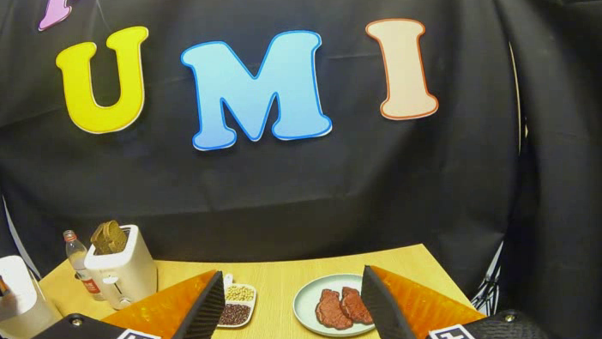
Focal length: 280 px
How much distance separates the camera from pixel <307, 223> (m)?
around 0.715 m
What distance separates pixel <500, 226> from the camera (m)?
around 0.671 m
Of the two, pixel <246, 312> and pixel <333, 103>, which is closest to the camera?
pixel <246, 312>
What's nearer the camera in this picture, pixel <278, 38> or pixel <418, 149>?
pixel <278, 38>
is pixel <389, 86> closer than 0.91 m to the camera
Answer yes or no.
yes
